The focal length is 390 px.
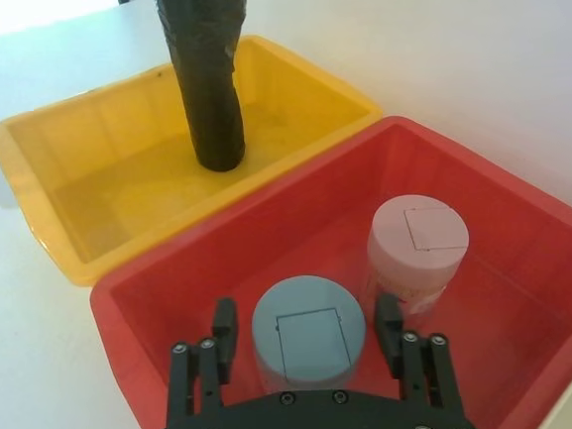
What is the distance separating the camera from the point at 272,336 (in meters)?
0.161

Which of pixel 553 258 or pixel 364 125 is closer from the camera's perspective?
pixel 553 258

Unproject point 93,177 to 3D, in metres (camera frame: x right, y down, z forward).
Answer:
(-0.171, -0.033, 0.346)

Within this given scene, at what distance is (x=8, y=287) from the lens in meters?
0.275

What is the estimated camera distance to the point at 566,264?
223 millimetres

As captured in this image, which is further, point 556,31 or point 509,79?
point 509,79

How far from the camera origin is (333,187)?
0.271m

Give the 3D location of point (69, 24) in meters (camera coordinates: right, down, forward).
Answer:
(-0.296, -0.261, 0.536)

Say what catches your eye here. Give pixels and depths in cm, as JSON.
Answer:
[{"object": "pink-lidded jar", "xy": [416, 238], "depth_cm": 19.1}, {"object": "blue-lidded jar", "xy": [308, 336], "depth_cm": 16.3}, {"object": "red bin", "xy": [525, 281], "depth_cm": 24.9}]

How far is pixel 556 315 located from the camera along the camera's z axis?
0.239 metres

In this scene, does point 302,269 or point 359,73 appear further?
point 359,73

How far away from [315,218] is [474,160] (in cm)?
11.1

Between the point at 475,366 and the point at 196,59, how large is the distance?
260mm

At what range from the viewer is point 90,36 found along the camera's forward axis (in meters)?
0.512

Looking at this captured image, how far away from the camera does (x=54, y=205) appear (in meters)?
0.245

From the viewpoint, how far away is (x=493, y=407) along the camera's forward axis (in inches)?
8.38

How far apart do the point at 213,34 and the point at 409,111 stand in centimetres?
17.8
